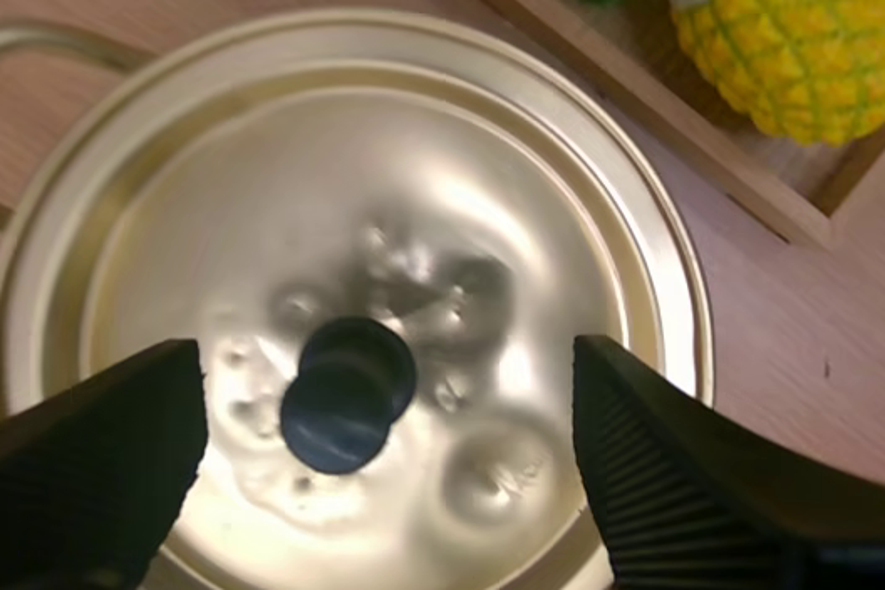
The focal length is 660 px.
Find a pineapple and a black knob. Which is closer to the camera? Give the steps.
Pineapple: pixel (813, 17), depth ~ 16.0 cm
Black knob: pixel (346, 394), depth ~ 12.4 cm
Depths: 12.4 < 16.0
Answer: black knob
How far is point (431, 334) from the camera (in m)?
0.151
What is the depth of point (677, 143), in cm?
21.2
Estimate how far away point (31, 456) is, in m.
0.072
